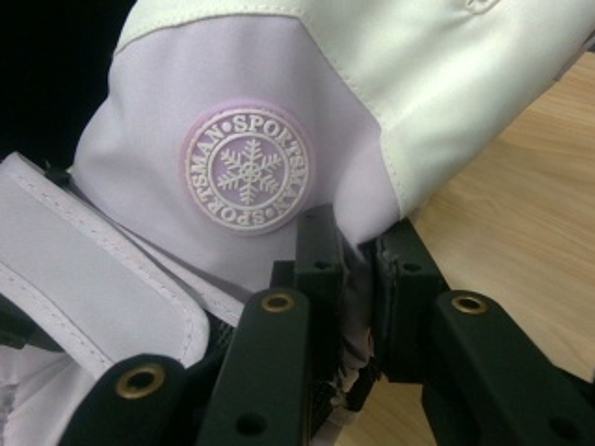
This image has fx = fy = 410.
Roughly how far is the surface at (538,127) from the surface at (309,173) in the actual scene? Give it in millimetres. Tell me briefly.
The surface at (538,127) and the surface at (309,173) are 296 mm apart.
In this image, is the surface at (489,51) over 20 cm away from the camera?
No.
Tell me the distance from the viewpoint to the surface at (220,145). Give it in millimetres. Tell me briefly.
The camera sees the surface at (220,145) at a depth of 91 mm.
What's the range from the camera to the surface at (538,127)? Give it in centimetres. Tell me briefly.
Relative to the camera, the surface at (538,127) sits at a depth of 31.4 cm.
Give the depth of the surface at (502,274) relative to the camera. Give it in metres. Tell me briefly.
Along the camera's viewing axis, the surface at (502,274) is 0.258 m out.
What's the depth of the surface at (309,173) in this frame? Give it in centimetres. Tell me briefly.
From the viewpoint of this photo, the surface at (309,173) is 9.5 cm away.
